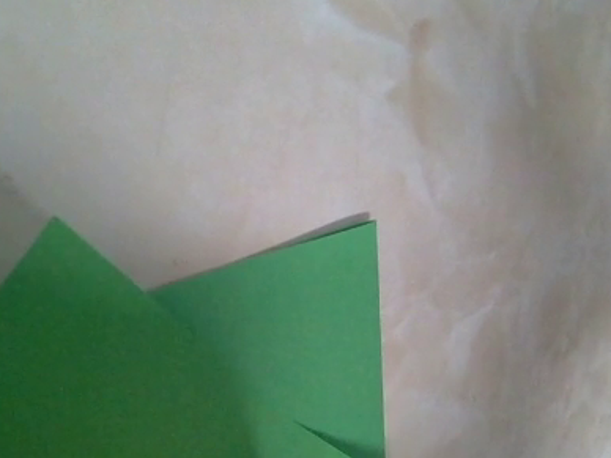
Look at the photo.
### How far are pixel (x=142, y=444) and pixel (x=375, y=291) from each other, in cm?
approximately 5.2cm

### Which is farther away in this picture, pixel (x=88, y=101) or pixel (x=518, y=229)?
pixel (x=518, y=229)

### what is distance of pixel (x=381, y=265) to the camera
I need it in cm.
approximately 11.4cm

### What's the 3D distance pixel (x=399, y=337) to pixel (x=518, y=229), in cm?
approximately 5.6cm

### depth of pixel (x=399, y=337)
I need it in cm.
approximately 12.0cm

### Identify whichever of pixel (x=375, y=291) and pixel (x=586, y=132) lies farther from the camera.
pixel (x=586, y=132)

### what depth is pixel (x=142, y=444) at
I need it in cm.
approximately 7.3cm

